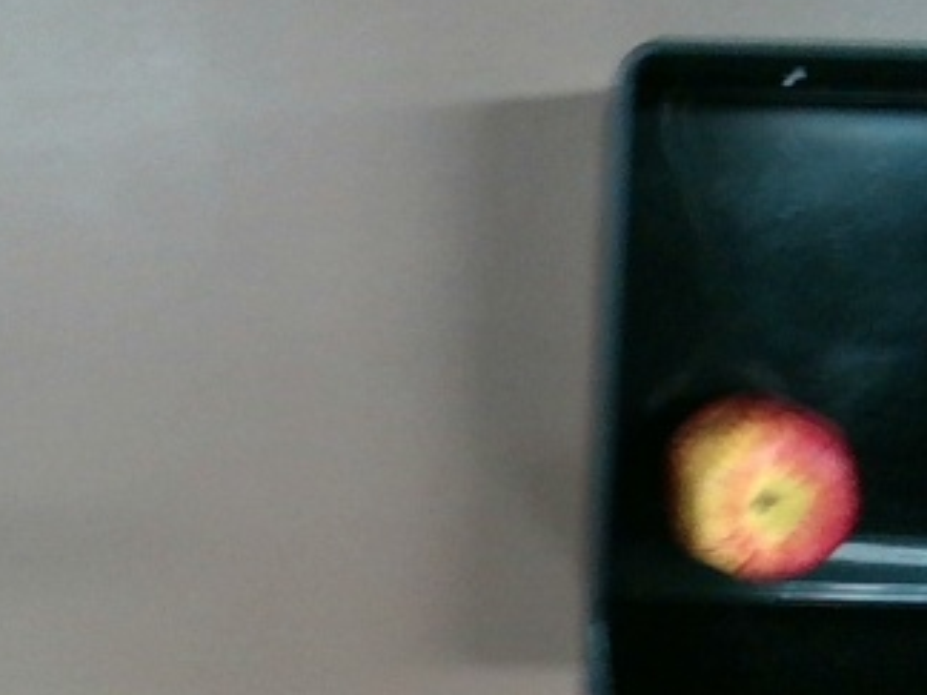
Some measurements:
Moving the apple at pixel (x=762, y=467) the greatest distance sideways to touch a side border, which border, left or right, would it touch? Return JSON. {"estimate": "left"}
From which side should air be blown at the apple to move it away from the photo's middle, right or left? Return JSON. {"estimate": "left"}
